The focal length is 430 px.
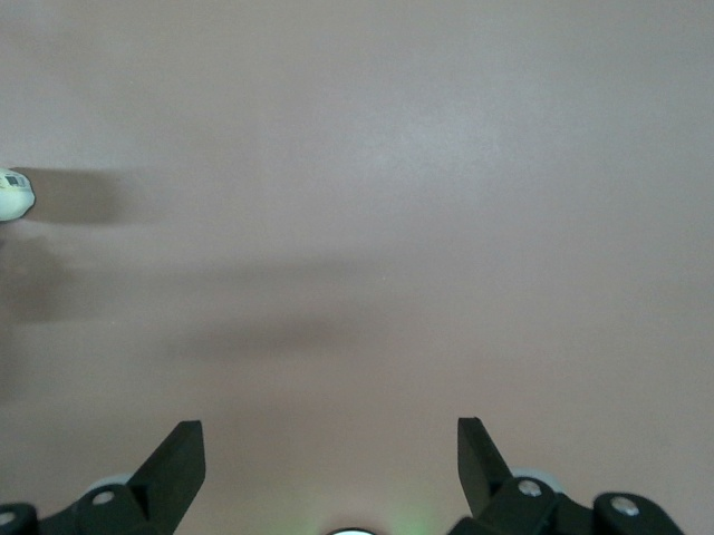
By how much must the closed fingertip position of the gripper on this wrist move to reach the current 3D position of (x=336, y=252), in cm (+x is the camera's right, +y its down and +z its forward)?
(-2.3, -8.4, 46.2)

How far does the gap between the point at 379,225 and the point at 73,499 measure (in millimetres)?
672

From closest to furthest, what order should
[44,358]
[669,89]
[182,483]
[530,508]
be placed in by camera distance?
[530,508] → [182,483] → [669,89] → [44,358]

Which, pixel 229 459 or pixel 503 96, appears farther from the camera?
pixel 229 459

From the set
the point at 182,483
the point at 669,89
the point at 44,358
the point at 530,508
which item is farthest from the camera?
the point at 44,358

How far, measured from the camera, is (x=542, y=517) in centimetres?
9.5

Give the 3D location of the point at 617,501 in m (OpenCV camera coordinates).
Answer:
(0.059, 0.053, 0.098)

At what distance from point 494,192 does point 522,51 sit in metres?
0.188

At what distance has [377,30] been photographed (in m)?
0.571

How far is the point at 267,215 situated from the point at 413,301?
9.67 inches

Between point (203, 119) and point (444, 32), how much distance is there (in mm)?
347

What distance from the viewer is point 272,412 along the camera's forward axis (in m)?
0.672

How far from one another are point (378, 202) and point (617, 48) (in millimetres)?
378

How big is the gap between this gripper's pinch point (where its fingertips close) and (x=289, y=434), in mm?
561

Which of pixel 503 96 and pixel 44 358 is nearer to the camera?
pixel 503 96

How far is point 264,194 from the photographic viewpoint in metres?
0.613

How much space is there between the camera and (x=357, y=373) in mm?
659

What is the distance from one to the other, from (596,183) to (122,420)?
80.0cm

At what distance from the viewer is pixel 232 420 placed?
0.675 metres

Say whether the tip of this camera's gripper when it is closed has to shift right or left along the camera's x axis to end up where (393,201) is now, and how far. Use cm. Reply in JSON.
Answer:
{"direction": "right", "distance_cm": 5.8}

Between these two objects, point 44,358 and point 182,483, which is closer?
point 182,483

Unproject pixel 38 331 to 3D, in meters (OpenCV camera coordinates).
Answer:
(-0.490, 0.095, 0.653)

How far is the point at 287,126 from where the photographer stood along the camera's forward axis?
59.6 centimetres

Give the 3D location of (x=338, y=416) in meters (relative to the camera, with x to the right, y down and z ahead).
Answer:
(-0.033, 0.229, 0.672)

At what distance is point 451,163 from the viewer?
23.66 inches

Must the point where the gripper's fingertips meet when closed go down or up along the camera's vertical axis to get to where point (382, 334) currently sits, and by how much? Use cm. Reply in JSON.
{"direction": "down", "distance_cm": 3.9}

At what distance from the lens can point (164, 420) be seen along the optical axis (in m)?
0.677
